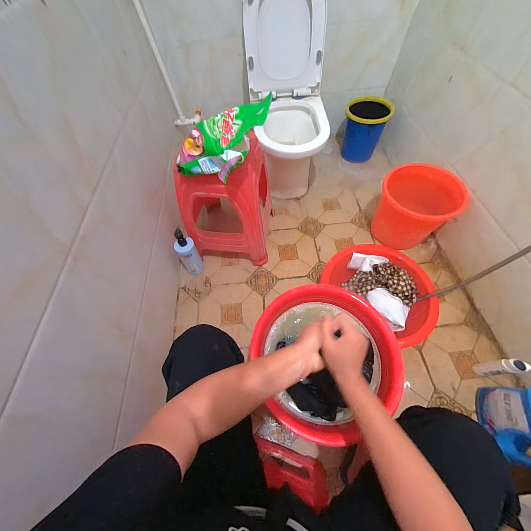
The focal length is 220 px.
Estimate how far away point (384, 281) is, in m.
0.865
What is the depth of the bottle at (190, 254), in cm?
100.1
